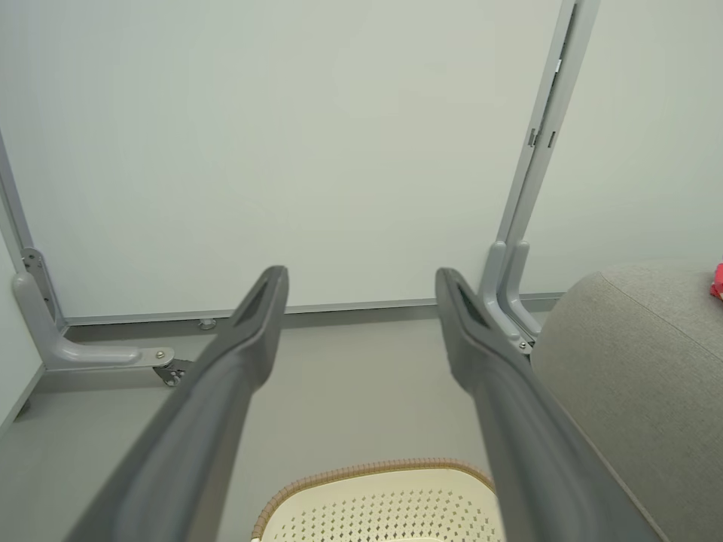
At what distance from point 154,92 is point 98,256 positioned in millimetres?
323

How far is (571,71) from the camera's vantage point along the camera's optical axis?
2.387 ft

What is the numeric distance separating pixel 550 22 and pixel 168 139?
727 millimetres

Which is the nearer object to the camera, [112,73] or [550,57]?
[112,73]

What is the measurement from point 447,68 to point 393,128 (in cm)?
14.2

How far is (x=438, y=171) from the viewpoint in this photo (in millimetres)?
761

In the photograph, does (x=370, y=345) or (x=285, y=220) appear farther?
(x=370, y=345)

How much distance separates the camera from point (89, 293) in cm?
70.1

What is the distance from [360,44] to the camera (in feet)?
1.996

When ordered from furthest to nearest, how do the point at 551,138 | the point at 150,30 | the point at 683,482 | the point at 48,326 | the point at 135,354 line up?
the point at 551,138
the point at 135,354
the point at 48,326
the point at 150,30
the point at 683,482

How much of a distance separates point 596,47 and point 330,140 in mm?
562

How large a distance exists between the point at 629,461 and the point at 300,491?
16.92 inches

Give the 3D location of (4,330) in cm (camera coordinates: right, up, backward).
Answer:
(-52.6, -8.9, -51.0)

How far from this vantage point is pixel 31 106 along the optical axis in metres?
0.526

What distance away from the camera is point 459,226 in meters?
0.841

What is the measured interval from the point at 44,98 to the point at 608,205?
3.850 ft

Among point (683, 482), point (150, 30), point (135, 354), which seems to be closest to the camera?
point (683, 482)

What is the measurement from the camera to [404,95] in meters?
0.669

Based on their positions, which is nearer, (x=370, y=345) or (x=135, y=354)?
(x=135, y=354)

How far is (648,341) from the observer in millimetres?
484

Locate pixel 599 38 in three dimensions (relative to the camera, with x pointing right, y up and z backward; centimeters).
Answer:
(46.9, 45.9, -70.3)

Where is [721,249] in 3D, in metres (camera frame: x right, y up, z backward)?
(1.090, 0.064, -1.100)

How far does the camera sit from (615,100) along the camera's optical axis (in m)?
0.778
